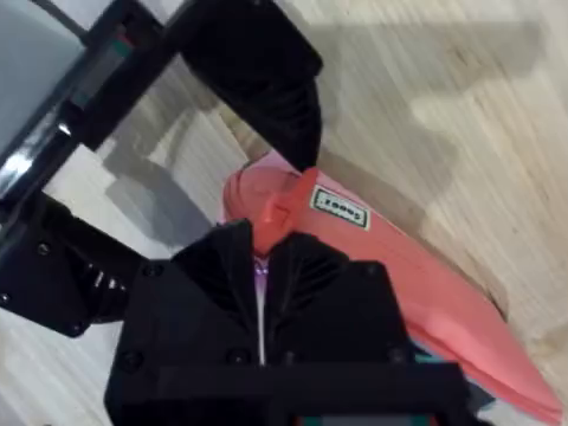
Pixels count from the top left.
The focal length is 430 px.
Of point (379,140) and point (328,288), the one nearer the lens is point (328,288).
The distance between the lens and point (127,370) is 5.0 inches.
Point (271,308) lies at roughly 6.3 inches from the camera.
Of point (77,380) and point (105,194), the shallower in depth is point (105,194).
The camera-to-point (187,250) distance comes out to 6.8 inches.
